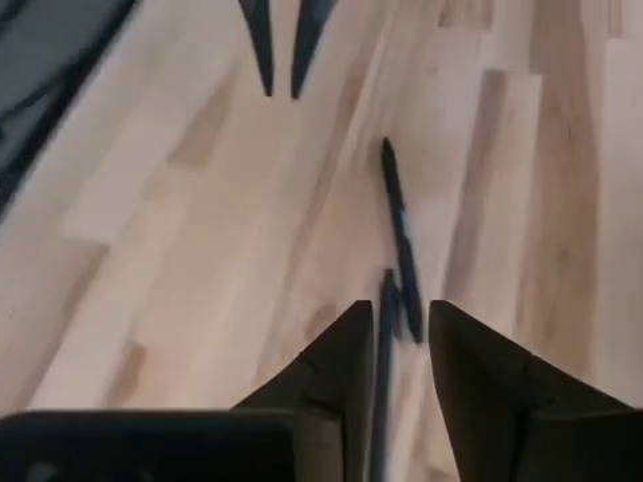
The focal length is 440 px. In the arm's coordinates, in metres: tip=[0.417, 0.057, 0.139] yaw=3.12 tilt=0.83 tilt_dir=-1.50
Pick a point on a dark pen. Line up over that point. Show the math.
Dark pen: pixel (389, 155)
Spot straight below the gripper: (409, 393)
Offset right in the image ~ -0.007 m
Offset up in the image ~ 0.152 m
Image right, in the arm's axes = (cos(yaw), sin(yaw)) = (cos(3.12), sin(3.12)) = (-1.000, 0.022)
Image up, in the arm's axes = (-sin(yaw), cos(yaw)) = (-0.022, -1.000)
Move = offset right * image right + offset up * image up = -0.007 * (-1.000, 0.022) + 0.152 * (-0.022, -1.000) = (0.004, -0.152) m
Goal = tip + move = (0.417, 0.057) + (0.004, -0.152) = (0.421, -0.095) m
Distance to move = sqrt(0.004**2 + (-0.152)**2) = 0.152 m
Lined up before moving (within 0.02 m)? 0.152 >= 0.02, so no
